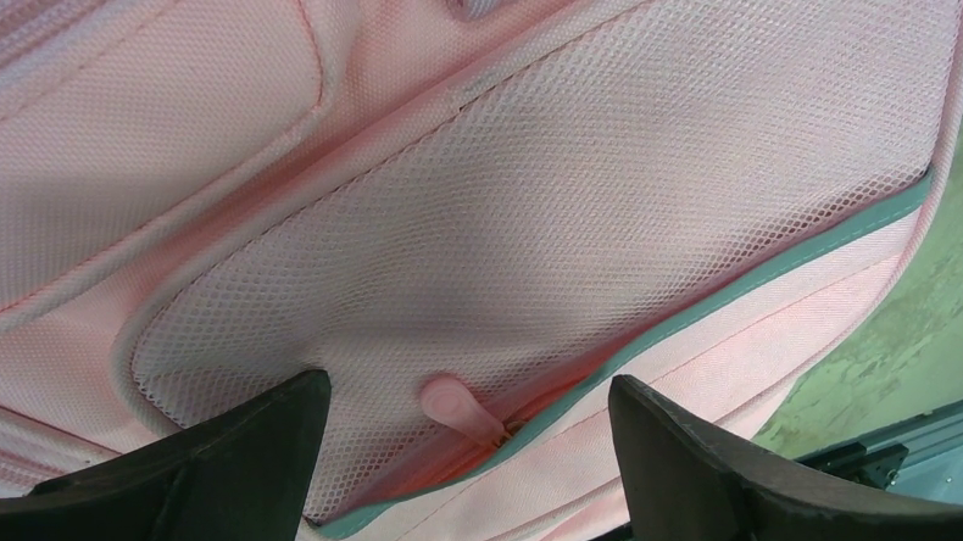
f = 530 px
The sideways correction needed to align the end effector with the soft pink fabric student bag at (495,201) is 0.8 cm to the right.
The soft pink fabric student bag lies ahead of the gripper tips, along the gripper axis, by 1.1 cm.
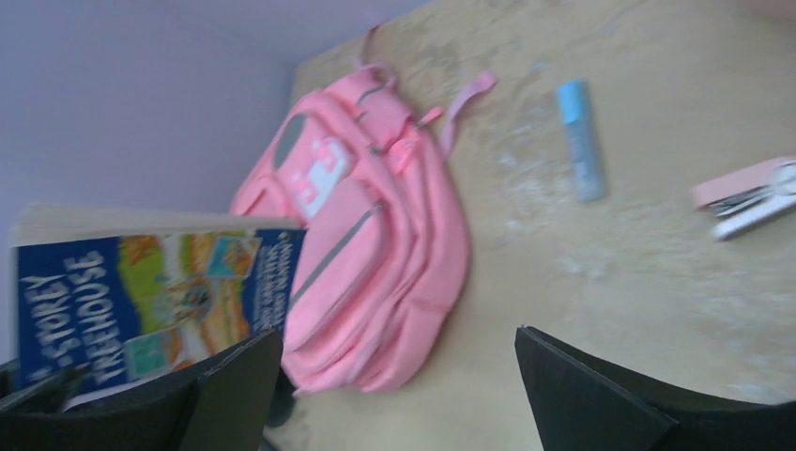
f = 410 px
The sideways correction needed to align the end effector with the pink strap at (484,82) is 9.9 cm to the right.
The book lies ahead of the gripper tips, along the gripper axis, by 11.0 cm.
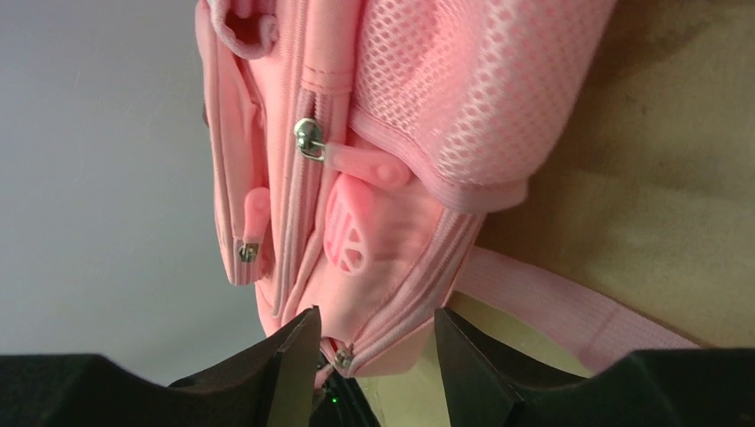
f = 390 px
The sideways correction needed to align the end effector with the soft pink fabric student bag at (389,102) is 0.4 cm to the right.
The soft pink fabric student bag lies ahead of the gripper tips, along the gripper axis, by 3.0 cm.
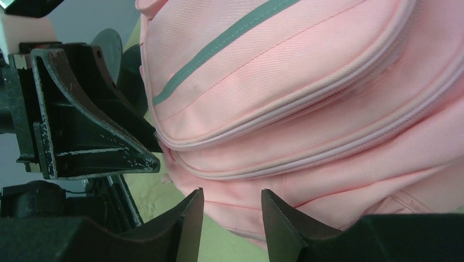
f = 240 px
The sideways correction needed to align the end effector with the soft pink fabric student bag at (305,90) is 3.9 cm to the right.
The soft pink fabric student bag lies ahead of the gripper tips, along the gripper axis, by 2.4 cm.
